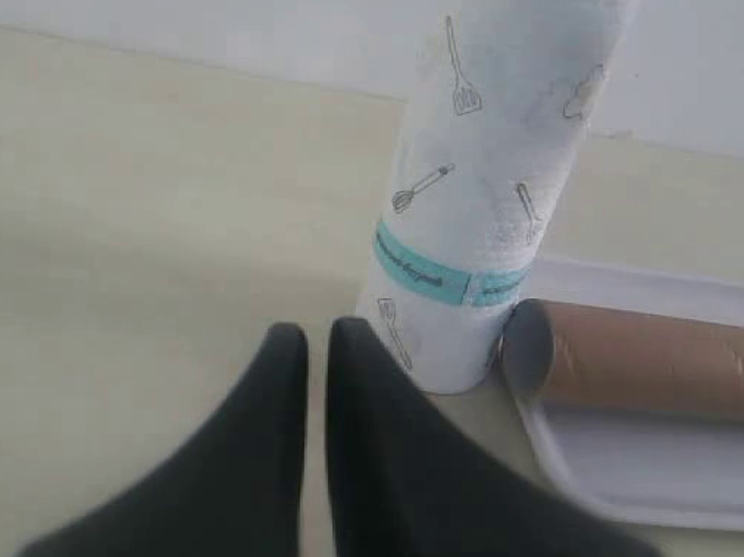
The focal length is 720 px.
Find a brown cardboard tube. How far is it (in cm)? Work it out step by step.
Position in the image: (659, 363)
Edges: (642, 411), (654, 314)
Size in pixels = sqrt((654 - 642)^2 + (411 - 314)^2) = 98 px
Physical size ≈ 4.9 cm
Depth = focal length * physical size / size in pixels = 720 * 4.9 / 98 = 36.0 cm
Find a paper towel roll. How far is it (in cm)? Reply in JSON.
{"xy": [512, 143], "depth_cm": 29.8}
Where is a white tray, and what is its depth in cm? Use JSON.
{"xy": [644, 473], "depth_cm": 35.5}
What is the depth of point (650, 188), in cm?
63.4
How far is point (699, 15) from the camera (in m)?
0.65
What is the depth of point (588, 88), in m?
0.29
